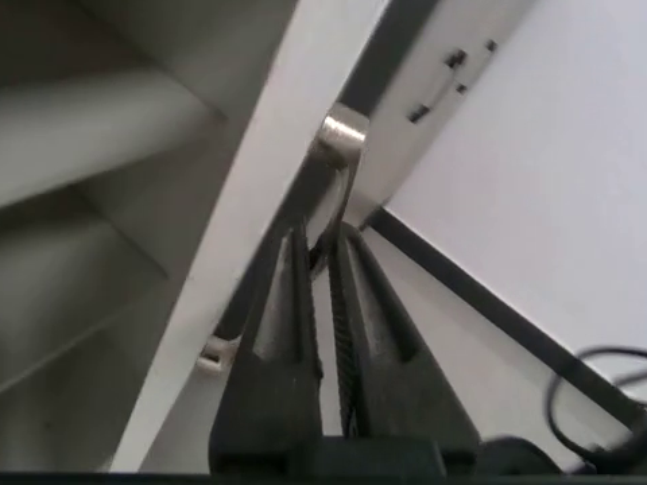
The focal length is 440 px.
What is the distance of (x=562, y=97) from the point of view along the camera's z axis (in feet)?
2.874

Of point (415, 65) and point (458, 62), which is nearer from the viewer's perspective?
point (415, 65)

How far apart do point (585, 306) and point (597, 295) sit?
3.6cm

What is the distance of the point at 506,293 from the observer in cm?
109.9

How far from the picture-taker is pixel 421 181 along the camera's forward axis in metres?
1.068

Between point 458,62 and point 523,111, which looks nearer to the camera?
point 458,62

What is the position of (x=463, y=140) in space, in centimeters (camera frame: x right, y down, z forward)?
(29.8, -22.1, 98.5)

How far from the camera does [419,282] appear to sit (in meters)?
1.147

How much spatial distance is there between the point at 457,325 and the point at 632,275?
36.4 centimetres

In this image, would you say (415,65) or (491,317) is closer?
(415,65)

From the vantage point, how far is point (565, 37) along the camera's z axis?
2.720 ft

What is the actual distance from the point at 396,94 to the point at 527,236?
0.664 meters

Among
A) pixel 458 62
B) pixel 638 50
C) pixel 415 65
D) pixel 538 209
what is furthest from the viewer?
pixel 538 209

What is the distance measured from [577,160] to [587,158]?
1.6cm

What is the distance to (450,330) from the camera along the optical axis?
105.1 cm

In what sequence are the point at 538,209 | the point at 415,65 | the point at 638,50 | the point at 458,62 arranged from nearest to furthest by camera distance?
the point at 415,65 < the point at 458,62 < the point at 638,50 < the point at 538,209

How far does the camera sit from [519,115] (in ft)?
3.010

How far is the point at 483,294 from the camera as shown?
3.658 feet

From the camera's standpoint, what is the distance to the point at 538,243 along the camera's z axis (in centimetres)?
102.2

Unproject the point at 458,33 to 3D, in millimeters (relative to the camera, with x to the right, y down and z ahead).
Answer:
(159, -250, 540)

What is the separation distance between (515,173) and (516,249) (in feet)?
0.601

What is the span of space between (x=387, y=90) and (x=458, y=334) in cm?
74.2

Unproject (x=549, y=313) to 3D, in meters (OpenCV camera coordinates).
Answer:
(0.526, 0.167, 1.080)
